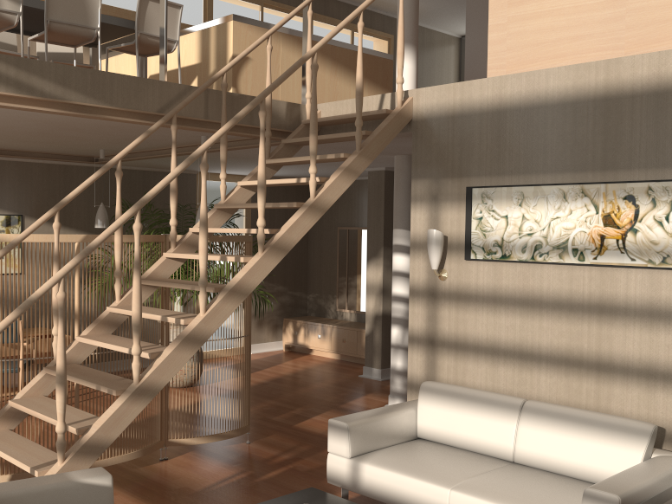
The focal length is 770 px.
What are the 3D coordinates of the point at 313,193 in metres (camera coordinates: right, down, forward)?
(-0.15, -0.37, 4.84)

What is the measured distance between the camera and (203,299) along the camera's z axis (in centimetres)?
425

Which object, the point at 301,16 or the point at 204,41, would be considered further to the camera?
the point at 301,16

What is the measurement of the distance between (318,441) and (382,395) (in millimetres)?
1875

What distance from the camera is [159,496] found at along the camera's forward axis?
15.7 ft

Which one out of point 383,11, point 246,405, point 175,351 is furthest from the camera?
point 383,11

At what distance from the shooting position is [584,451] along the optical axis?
409 cm

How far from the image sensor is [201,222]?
167 inches

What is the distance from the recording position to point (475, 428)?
15.0ft

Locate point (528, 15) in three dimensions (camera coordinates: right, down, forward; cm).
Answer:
(125, -154, 507)

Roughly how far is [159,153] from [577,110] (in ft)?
14.5

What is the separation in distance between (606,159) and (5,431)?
381 cm

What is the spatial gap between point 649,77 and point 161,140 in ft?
13.7

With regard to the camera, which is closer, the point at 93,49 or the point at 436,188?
the point at 436,188

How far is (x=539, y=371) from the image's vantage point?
482cm

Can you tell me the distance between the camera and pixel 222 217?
5474 mm

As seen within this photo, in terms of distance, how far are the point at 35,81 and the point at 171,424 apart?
10.5 feet

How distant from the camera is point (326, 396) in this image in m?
7.81

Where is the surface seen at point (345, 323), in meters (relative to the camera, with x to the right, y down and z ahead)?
(0.13, 0.95, 10.17)

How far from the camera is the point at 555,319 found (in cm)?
474

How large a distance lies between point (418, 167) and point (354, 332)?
4.53m

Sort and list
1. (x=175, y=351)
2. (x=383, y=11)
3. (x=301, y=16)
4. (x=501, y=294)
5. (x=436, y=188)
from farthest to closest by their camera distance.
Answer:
(x=383, y=11) > (x=301, y=16) > (x=436, y=188) > (x=501, y=294) > (x=175, y=351)

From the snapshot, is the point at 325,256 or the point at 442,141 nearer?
the point at 442,141
